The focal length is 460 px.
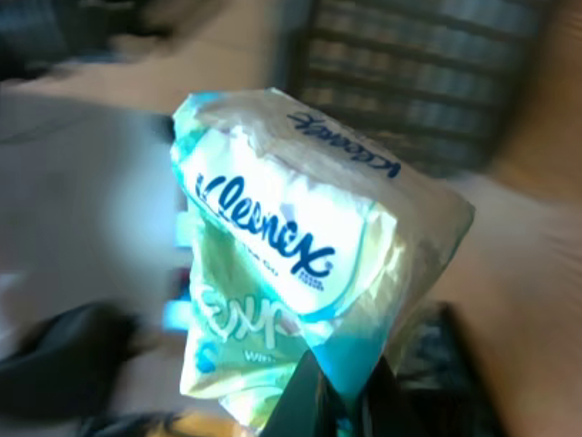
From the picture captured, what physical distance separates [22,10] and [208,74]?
48.0cm

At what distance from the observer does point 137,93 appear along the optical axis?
0.818 m

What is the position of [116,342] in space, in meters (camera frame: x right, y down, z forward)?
(-0.138, 0.099, 0.396)

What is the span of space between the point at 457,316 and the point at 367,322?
0.542 metres

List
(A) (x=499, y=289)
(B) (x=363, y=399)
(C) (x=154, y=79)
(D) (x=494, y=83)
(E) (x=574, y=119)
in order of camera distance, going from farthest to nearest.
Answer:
(C) (x=154, y=79)
(A) (x=499, y=289)
(D) (x=494, y=83)
(E) (x=574, y=119)
(B) (x=363, y=399)

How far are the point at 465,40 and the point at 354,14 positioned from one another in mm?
116

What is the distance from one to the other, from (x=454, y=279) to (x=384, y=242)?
0.558 meters

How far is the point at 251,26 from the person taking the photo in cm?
77.3

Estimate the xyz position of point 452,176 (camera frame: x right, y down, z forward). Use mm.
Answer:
(186, -48, 510)

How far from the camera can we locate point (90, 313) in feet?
1.361

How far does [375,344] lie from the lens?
0.076 m

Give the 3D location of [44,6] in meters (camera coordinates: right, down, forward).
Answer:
(-0.172, -0.150, 0.345)

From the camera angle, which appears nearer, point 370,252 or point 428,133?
point 370,252

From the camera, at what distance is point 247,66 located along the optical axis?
808 millimetres

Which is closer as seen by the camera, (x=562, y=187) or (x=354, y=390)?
(x=354, y=390)

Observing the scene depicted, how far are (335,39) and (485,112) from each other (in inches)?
7.32

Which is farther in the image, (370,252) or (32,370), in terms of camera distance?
(32,370)

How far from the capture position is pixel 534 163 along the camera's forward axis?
1.505 feet

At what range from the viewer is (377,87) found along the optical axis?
1.435 feet

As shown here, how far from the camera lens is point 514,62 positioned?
1.449 feet

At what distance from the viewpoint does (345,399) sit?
0.076 m

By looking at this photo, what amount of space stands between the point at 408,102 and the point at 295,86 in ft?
0.384

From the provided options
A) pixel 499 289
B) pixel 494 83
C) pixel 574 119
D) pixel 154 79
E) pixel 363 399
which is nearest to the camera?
pixel 363 399
